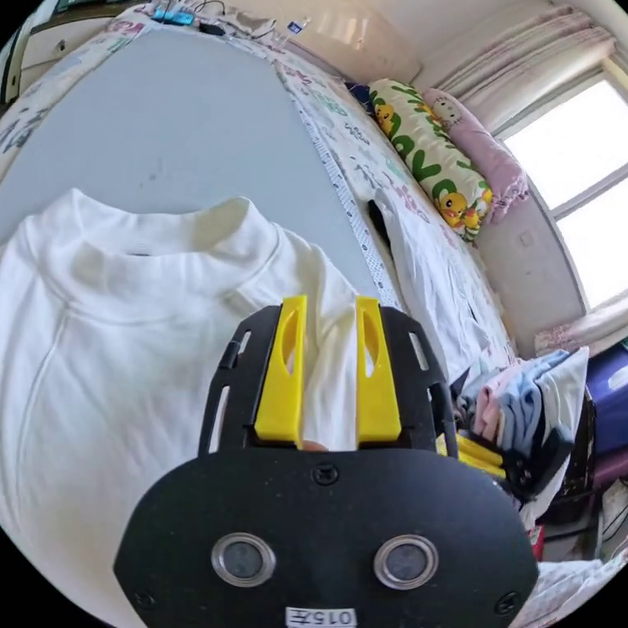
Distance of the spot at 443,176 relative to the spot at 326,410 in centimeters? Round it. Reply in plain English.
Straight-line distance, the spot at 326,410 to the spot at 443,176: 106 cm.
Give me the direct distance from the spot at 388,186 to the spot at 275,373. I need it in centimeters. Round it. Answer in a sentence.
The segment joining the spot at 388,186 and the spot at 275,373 has a length of 60 cm.
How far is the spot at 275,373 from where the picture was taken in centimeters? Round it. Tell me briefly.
The spot at 275,373 is at a depth of 8 cm.
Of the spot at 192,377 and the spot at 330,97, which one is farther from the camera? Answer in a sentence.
Between the spot at 330,97 and the spot at 192,377, the greater distance from the camera belongs to the spot at 330,97.
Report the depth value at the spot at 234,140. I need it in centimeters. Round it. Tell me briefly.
The depth of the spot at 234,140 is 25 cm.
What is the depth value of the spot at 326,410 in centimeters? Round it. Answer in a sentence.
From the lens, the spot at 326,410 is about 18 cm away.
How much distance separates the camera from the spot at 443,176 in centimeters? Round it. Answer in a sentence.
The z-distance from the camera to the spot at 443,176 is 78 cm.
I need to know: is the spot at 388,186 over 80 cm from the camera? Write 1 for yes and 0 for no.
0
